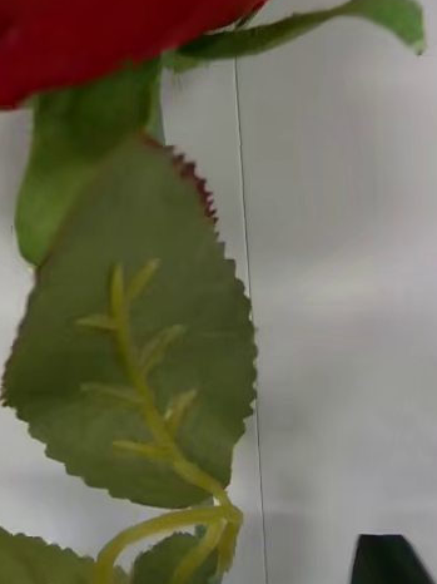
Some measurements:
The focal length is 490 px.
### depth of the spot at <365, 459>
Depth: 11.5cm.

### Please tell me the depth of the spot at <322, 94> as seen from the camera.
It's 10.1cm away.

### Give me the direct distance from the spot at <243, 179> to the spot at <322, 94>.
roughly 2.3cm

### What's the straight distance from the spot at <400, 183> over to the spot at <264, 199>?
Around 2.8cm.

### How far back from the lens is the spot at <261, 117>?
Maybe 10.2cm.

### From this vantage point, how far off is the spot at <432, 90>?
About 10.1cm.

